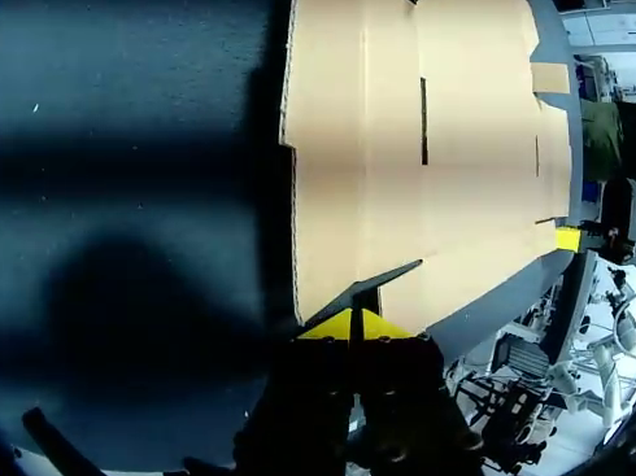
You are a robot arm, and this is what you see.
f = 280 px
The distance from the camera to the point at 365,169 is 98 mm.
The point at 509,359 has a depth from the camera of 1476 mm.
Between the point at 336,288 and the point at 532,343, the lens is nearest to the point at 336,288.
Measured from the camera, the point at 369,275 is 106 mm away.
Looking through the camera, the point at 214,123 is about 74 mm away.
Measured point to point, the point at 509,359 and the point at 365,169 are 2125 mm apart.
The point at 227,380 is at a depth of 92 mm.
